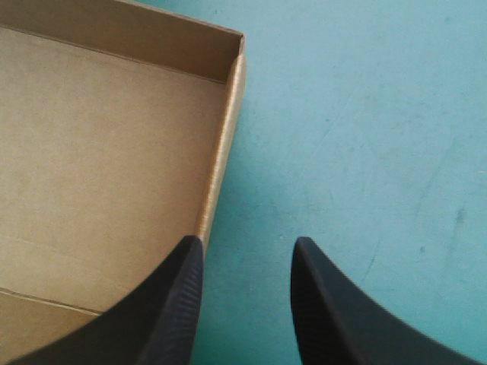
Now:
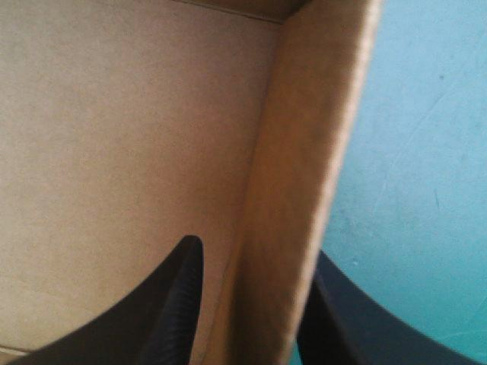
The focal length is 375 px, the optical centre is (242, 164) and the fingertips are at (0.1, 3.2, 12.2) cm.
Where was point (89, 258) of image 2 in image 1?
[102, 230]
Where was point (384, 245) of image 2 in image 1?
[300, 225]
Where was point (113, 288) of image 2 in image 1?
[116, 252]
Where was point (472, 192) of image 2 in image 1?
[352, 191]
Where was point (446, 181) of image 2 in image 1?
[336, 184]
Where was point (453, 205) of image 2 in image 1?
[341, 199]
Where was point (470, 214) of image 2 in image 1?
[352, 205]
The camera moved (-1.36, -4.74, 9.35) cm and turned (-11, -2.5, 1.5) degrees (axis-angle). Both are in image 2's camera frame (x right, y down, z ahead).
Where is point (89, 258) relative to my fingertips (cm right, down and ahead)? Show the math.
Same point in image 1: (102, 230)
Lens distortion: small
Without the rotation = (102, 230) rotated by (11, 2.5, -1.5) degrees = (123, 160)
Parallax in y = 160 − 258 = -98 px
Pixels from centre = 160 − 164 = -4 px
Depth = (focal length × move down − pixels from centre × move ahead) / parallax = (375 × (-4.74) − (-4) × 9.35) / (-98) = (-1777.5 − (-37.4)) / (-98) = -1740.1 / (-98) = 17.8 cm
Right of the camera = (x − centre x) × depth / focal length = (89 − 242) × 17.8 / 375 = -7.3 cm
Down from the camera = (y − centre y) × depth / focal length = (258 − 164) × 17.8 / 375 = 4.5 cm
From the fingertips = (right, down, depth) − fingertips = (-7.3, 4.5, 17.8) − (0.1, 3.2, 12.2) = (-7.4, 1.3, 5.6) cm
Between the fingers? no
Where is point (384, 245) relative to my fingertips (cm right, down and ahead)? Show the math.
Same point in image 1: (300, 225)
Lens distortion: small
Without the rotation = (300, 225) rotated by (11, 2.5, -1.5) degrees = (317, 151)
Parallax in y = 151 − 245 = -94 px
Pixels from centre = 151 − 164 = -13 px
Depth = (focal length × move down − pixels from centre × move ahead) / parallax = (375 × (-4.74) − (-13) × 9.35) / (-94) = (-1777.5 − (-121.55)) / (-94) = -1655.95 / (-94) = 17.6 cm
Right of the camera = (x − centre x) × depth / focal length = (384 − 242) × 17.6 / 375 = 6.7 cm
Down from the camera = (y − centre y) × depth / focal length = (245 − 164) × 17.6 / 375 = 3.8 cm
From the fingertips = (right, down, depth) − fingertips = (6.7, 3.8, 17.6) − (0.1, 3.2, 12.2) = (6.6, 0.6, 5.4) cm
Between the fingers? no
